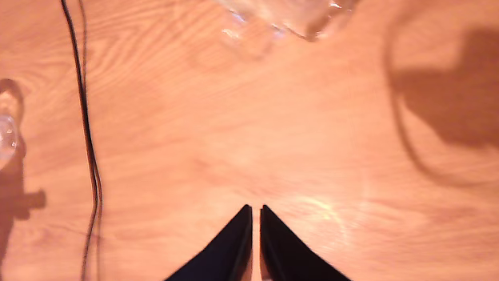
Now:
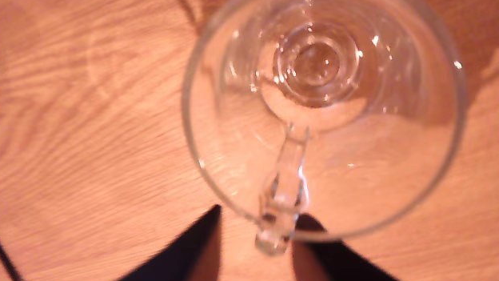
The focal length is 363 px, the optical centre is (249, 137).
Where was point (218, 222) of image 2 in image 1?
on the gripper
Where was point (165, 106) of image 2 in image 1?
[215, 35]
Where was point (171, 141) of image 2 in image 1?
[214, 60]
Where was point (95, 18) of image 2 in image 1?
out of view
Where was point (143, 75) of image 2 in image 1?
[206, 13]
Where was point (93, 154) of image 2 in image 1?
[164, 68]
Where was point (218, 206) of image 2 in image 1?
on the gripper
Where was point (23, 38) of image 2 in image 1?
out of view
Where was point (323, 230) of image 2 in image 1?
on the gripper
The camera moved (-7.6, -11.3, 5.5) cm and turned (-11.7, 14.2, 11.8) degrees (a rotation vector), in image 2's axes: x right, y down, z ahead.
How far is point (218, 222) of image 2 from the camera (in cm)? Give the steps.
In image 1: it moves with the camera, so can't triangulate
Estimated depth: about 11.5 cm
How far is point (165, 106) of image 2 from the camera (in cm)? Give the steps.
In image 1: (215, 35)
Lens distortion: small
Without the rotation = (215, 35) rotated by (11.7, -14.2, -11.8) degrees = (81, -40)
Disparity in y = -40 - 106 = -146 px
Pixels from centre = -40 - 137 = -177 px
Depth = (focal length * move down - pixels from centre * move ahead) / disparity = (363 * (-11.3) - (-177) * 5.5) / (-146) = (-4101.9 - (-973.5)) / (-146) = -3128.4 / (-146) = 21.4 cm
